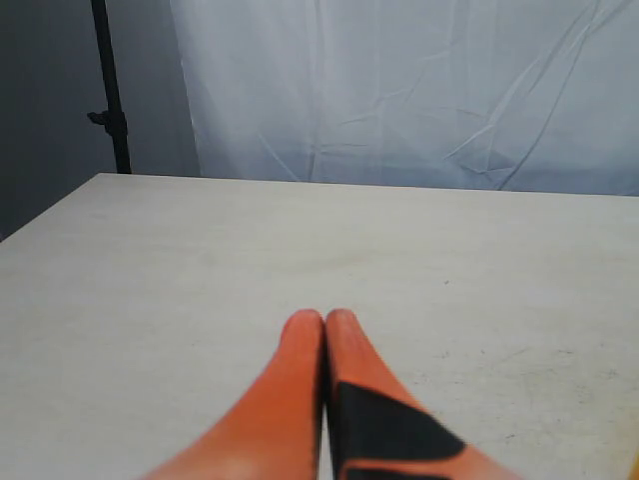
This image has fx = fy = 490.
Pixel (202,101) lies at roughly 75 centimetres from the camera.
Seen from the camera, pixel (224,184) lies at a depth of 68 centimetres.
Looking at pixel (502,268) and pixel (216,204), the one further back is pixel (216,204).
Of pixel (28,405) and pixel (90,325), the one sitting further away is pixel (90,325).
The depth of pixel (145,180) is 70 centimetres.
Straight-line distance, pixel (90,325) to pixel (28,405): 9 centimetres.
